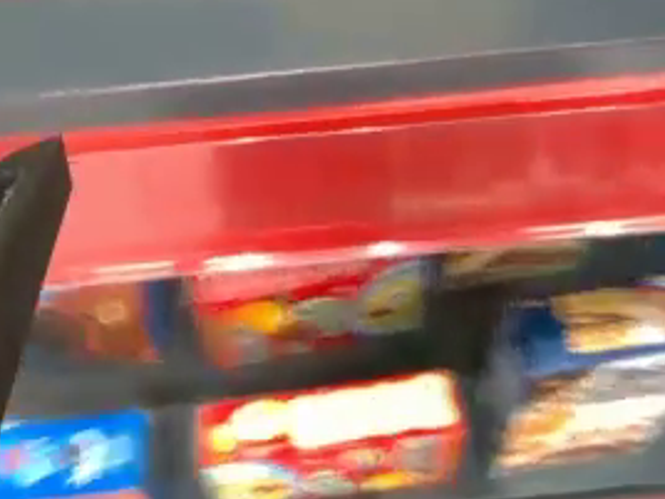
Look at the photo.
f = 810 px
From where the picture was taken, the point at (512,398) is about 46.1 cm away.
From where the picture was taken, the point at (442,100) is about 18.8 cm away.
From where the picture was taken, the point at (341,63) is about 18.7 cm away.
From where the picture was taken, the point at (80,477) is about 44.7 cm away.
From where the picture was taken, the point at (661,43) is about 19.1 cm away.
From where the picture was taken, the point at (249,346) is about 54.4 cm away.
